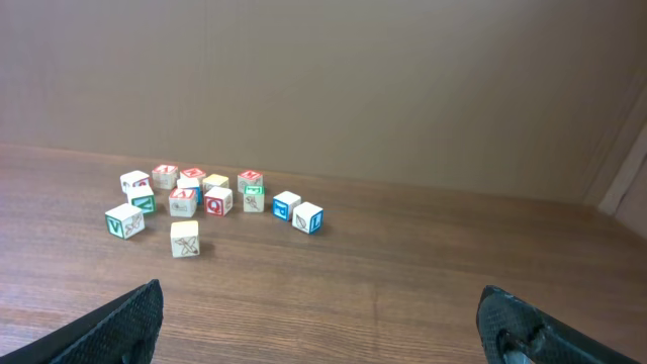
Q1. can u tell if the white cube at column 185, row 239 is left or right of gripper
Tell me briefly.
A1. From what I can see, left.

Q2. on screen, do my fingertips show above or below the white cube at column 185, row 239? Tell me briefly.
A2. The fingertips appear below the white cube at column 185, row 239 in the picture.

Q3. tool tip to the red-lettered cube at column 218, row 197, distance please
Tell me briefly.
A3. I'd put it at 39.9 cm.

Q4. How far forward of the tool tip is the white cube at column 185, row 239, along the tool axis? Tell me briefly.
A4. The white cube at column 185, row 239: 24.2 cm.

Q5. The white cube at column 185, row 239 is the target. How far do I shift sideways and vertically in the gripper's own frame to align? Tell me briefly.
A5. You'd move 15.7 cm left and 14.6 cm down.

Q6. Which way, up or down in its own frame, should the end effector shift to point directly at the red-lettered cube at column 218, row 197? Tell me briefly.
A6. Go down.

